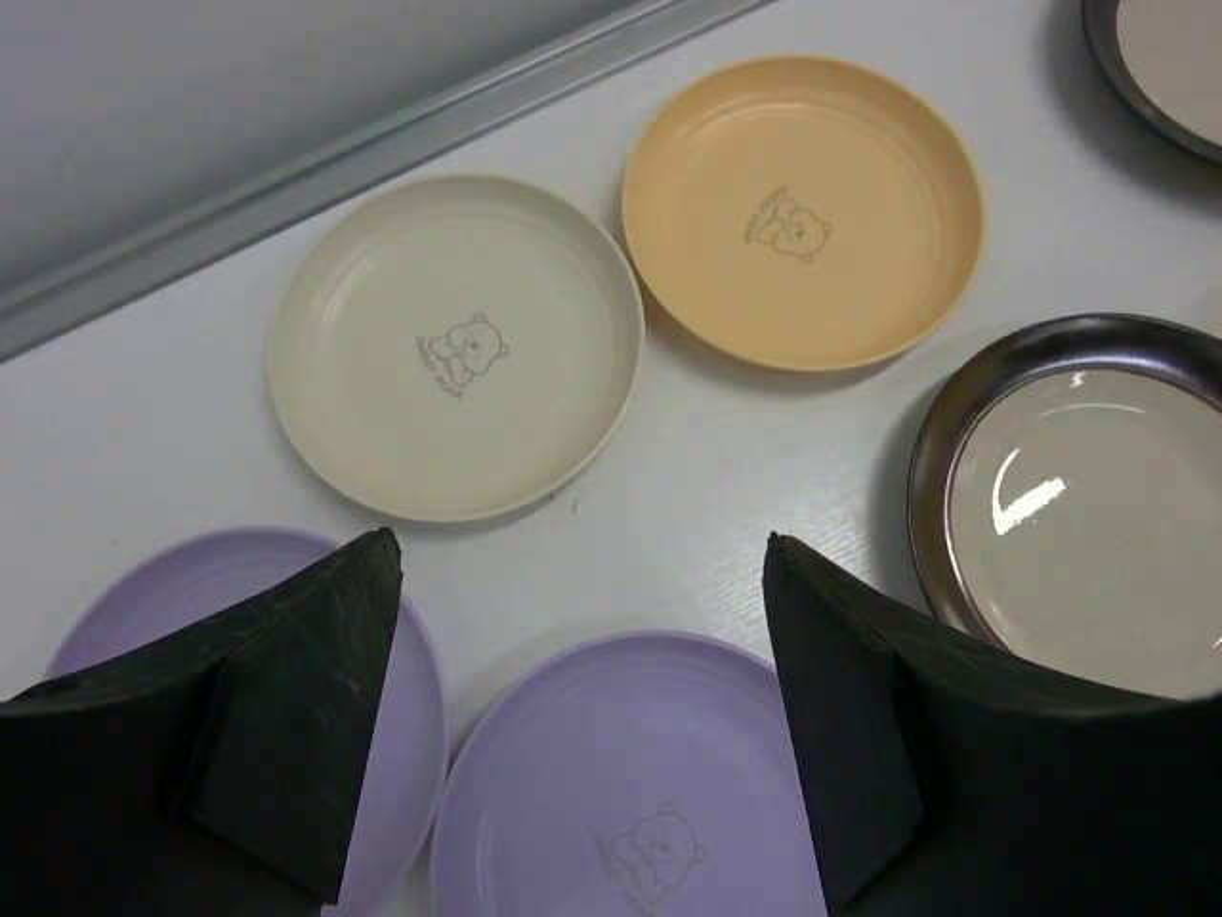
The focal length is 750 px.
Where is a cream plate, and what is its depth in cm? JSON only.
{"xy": [455, 344], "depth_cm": 41.1}
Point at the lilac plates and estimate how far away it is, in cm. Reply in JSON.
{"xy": [631, 803], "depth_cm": 35.0}
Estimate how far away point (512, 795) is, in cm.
35.0
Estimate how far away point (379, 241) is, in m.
0.42
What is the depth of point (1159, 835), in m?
0.05
